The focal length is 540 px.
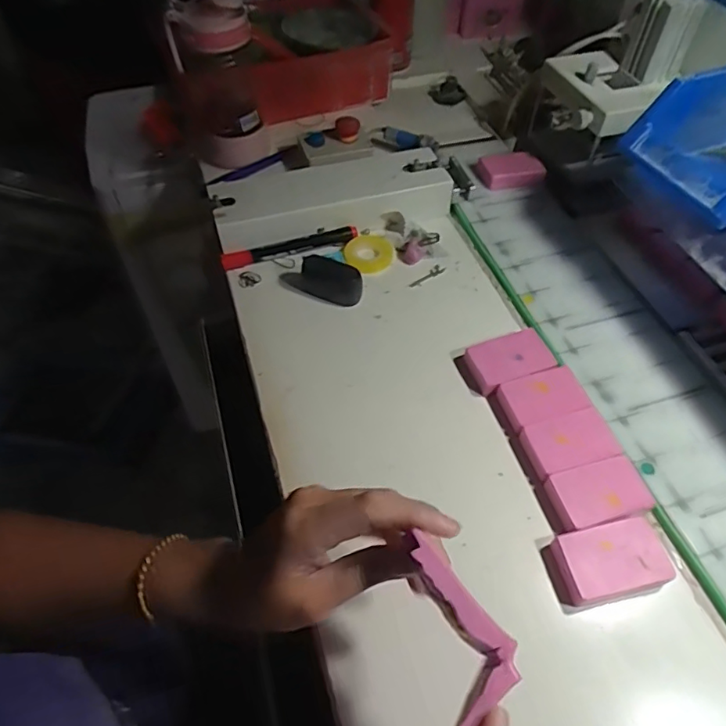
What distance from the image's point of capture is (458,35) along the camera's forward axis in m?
0.902

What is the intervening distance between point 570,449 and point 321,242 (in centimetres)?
32.7

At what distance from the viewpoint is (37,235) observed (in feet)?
3.840

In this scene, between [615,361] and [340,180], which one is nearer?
[615,361]

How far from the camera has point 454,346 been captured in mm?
499

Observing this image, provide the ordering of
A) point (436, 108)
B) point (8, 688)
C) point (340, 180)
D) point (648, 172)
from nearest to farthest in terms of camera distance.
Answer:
point (8, 688)
point (648, 172)
point (340, 180)
point (436, 108)

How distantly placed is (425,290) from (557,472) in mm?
224

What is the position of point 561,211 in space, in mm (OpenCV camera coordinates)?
(228, -174, 614)

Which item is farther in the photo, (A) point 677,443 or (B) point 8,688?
(A) point 677,443

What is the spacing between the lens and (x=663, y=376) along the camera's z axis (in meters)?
0.470

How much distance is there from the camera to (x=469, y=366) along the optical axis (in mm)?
477

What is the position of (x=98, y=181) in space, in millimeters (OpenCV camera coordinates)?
(-370, -256, 772)

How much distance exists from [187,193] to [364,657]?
0.679m

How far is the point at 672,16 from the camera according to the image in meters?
0.522

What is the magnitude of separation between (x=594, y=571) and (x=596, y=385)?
0.165 metres

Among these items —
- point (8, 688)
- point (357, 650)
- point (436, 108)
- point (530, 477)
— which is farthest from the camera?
point (436, 108)

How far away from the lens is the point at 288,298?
53.9 centimetres

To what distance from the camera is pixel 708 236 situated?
1.403 ft

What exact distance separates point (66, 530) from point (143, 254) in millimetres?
554

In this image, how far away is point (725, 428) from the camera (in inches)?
17.23

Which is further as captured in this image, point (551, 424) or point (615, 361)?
point (615, 361)

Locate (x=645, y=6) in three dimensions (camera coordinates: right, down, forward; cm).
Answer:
(28.8, -36.3, 54.0)

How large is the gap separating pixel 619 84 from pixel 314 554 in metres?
0.599
